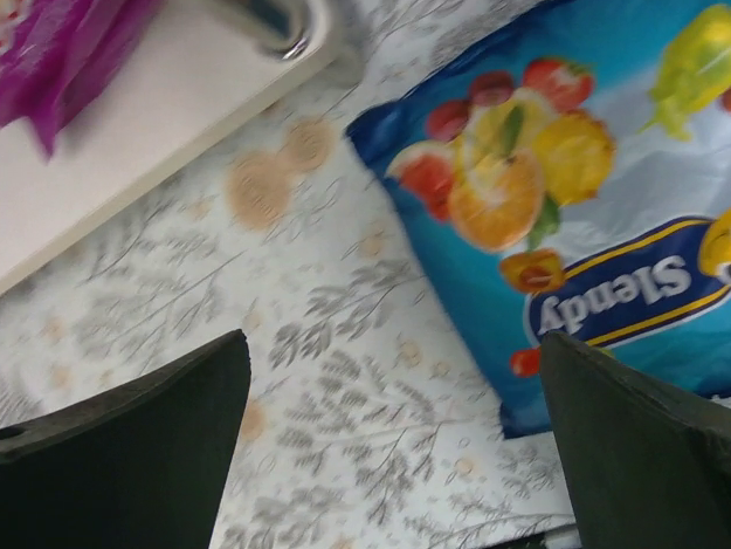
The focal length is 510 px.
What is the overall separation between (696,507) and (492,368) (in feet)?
0.539

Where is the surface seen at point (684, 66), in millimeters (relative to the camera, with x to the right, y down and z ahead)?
(118, -77, 180)

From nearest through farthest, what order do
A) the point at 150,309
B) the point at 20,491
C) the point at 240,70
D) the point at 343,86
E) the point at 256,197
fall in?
the point at 20,491, the point at 240,70, the point at 343,86, the point at 256,197, the point at 150,309

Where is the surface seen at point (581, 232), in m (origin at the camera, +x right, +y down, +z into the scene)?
(0.089, -0.017, 0.202)

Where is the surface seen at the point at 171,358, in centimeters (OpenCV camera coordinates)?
(-12.6, 5.5, 33.6)

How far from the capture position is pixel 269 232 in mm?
299

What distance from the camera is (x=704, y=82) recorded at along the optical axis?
0.178 m

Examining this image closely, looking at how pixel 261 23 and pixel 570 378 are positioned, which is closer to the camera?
pixel 570 378

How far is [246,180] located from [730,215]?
0.792ft

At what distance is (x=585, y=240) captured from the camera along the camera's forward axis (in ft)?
0.663

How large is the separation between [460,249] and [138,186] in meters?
0.160

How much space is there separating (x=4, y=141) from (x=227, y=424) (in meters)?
0.241

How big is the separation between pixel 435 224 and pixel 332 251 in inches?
2.95

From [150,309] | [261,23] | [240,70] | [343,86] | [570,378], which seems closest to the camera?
[570,378]

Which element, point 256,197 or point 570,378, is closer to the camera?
point 570,378

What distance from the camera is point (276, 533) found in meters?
0.319

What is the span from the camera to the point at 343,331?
0.945 feet

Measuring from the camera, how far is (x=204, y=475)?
11.5 centimetres

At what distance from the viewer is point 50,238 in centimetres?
27.4

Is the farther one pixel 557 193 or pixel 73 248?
pixel 73 248

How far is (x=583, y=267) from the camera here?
0.204 meters

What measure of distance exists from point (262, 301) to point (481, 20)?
0.632 ft

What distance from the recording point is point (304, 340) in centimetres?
29.7
